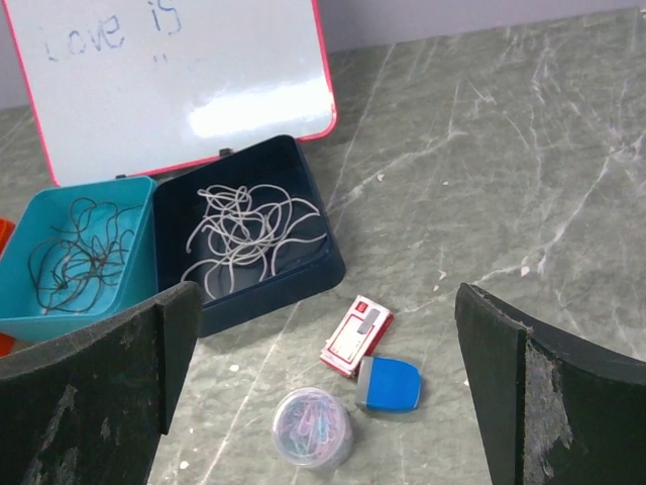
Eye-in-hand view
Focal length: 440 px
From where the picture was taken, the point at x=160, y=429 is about 12.0 centimetres away.
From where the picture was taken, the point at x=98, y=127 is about 59.3 centimetres away.
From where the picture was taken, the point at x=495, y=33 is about 59.9 centimetres away.
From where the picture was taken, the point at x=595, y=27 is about 55.4 centimetres away.
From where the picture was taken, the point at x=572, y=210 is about 43.2 centimetres away.
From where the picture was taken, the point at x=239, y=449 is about 39.9 centimetres away.
